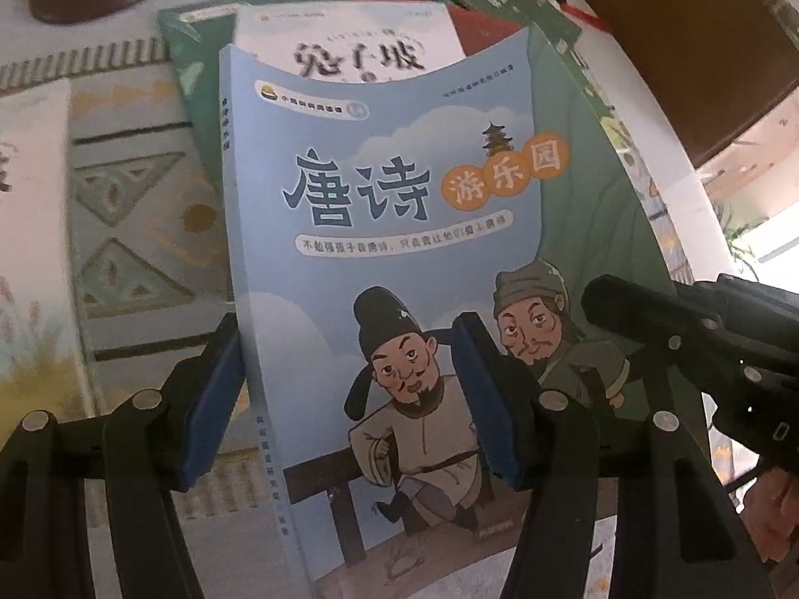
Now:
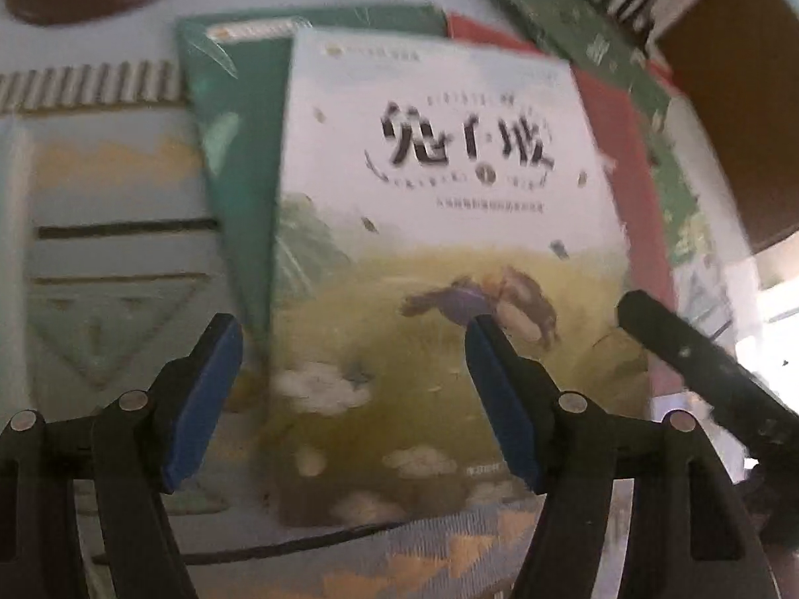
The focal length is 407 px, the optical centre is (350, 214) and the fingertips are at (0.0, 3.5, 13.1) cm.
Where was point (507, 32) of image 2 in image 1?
out of view
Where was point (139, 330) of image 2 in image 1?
[141, 187]
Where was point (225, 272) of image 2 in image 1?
[196, 149]
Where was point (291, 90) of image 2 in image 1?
[235, 44]
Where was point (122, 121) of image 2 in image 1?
[126, 74]
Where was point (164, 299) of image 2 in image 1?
[157, 167]
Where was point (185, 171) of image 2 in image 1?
[169, 97]
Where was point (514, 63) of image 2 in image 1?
[396, 7]
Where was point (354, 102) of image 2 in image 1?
[276, 46]
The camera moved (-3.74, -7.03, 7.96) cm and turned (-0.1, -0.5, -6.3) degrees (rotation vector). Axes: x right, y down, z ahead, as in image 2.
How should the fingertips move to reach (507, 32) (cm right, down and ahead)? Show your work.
In image 1: out of view, so can't triangulate
Depth by eye ~ 28.1 cm
Right of the camera ~ 12.4 cm
Down from the camera ~ -14.4 cm
From the fingertips = (right, down, depth) - fingertips = (12.4, -14.4, 28.1) - (0.0, 3.5, 13.1) = (12.4, -17.9, 15.0) cm
Between the fingers? no
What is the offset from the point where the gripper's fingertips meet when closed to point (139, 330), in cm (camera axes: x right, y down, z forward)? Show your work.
In image 1: (141, 187)
Lens distortion: too large to triangulate
Depth by eye ~ 12.9 cm
Right of the camera ~ -7.7 cm
Down from the camera ~ 4.2 cm
From the fingertips = (right, down, depth) - fingertips = (-7.7, 4.2, 12.9) - (0.0, 3.5, 13.1) = (-7.7, 0.7, -0.2) cm
Between the fingers? no
